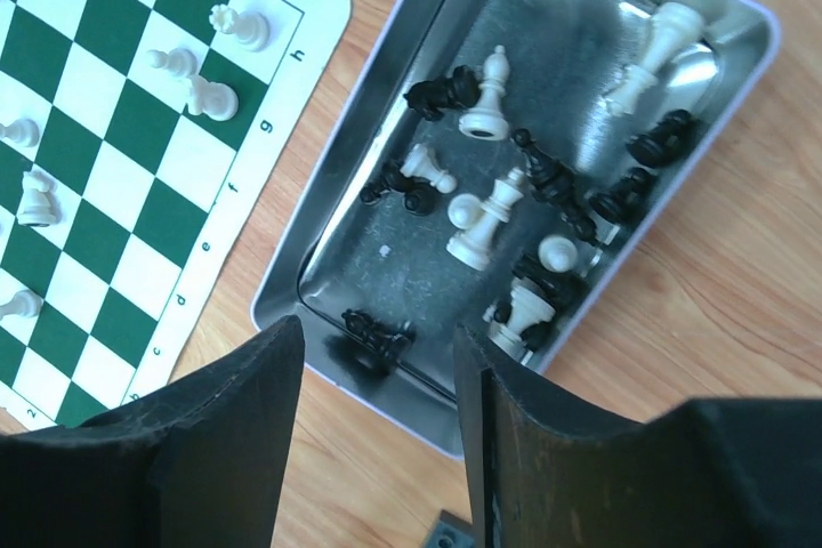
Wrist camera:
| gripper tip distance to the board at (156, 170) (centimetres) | 18.2 |
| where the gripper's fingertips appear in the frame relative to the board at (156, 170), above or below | below |
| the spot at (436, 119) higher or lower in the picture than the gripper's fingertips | higher |
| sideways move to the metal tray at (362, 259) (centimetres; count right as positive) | -1.1 |
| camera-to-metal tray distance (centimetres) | 24.4 |
